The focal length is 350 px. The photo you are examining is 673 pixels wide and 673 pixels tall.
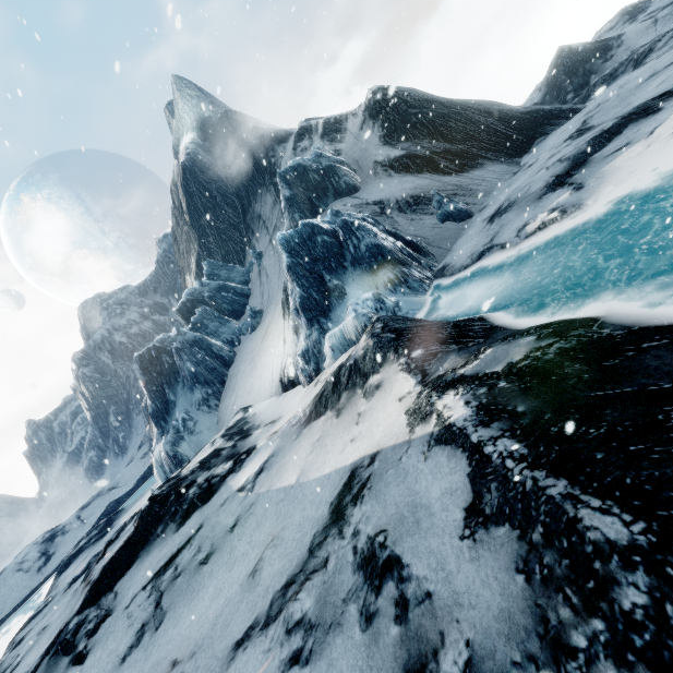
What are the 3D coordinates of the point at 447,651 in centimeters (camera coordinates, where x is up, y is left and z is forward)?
(-217, -77, 237)

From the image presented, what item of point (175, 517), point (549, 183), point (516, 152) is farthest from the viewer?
point (516, 152)

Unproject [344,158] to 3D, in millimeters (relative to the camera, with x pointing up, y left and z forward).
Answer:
(13523, -589, 26734)

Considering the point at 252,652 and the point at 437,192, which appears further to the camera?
the point at 437,192

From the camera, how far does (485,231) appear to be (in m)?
13.0

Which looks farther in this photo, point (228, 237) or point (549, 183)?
point (228, 237)

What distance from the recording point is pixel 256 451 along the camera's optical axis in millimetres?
10473

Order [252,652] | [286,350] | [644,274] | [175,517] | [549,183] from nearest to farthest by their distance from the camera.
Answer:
[252,652], [644,274], [175,517], [549,183], [286,350]

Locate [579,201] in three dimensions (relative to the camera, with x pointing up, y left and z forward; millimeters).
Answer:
(3582, -6443, 9222)

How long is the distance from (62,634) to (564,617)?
11.9 m

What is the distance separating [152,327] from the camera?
213 feet

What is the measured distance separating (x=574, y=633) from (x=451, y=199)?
19043 millimetres

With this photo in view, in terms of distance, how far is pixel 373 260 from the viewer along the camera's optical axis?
49.8ft

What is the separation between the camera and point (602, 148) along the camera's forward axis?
34.8 ft

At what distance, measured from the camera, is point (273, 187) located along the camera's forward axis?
33806 mm

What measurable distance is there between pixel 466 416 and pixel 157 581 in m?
8.24

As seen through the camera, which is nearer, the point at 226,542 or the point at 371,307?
the point at 226,542

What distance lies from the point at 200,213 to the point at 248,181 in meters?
6.21

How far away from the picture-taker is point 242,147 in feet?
125

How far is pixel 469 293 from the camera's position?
10716 millimetres

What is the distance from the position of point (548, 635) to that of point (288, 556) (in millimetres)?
4051

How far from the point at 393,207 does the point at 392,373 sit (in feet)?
50.0

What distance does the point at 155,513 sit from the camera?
1075 cm
